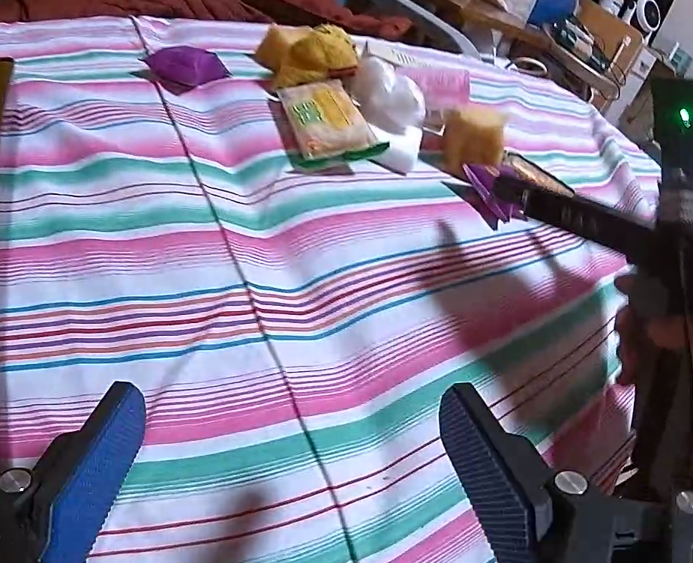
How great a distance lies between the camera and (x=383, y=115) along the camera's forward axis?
334 mm

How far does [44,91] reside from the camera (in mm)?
265

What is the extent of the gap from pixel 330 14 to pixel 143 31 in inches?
14.39

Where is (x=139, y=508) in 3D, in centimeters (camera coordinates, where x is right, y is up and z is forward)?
(-6.9, -8.1, 13.5)

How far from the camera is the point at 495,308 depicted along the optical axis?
26.9cm

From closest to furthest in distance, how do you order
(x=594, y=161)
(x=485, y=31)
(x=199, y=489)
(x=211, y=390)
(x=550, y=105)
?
(x=199, y=489) → (x=211, y=390) → (x=594, y=161) → (x=550, y=105) → (x=485, y=31)

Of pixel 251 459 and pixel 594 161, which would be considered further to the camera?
pixel 594 161

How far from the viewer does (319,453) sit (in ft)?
0.573

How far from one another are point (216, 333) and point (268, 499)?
7.5 cm

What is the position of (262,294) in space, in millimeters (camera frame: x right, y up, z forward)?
(-40, -7, 219)

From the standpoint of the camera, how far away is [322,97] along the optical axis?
0.325 m

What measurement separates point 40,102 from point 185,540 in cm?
29.7

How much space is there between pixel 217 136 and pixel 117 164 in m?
0.090

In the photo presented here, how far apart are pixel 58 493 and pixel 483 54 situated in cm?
141.8

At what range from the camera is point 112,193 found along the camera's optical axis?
0.226m

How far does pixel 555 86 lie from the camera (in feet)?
2.701

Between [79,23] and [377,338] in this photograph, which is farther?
[79,23]

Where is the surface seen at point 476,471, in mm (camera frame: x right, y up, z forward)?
(30, -43, 95)

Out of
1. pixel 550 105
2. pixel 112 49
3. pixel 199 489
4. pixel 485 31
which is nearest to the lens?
pixel 199 489

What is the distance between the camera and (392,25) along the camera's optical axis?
76.0cm

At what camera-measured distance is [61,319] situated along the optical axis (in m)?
0.170

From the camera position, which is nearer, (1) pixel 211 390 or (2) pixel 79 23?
(1) pixel 211 390
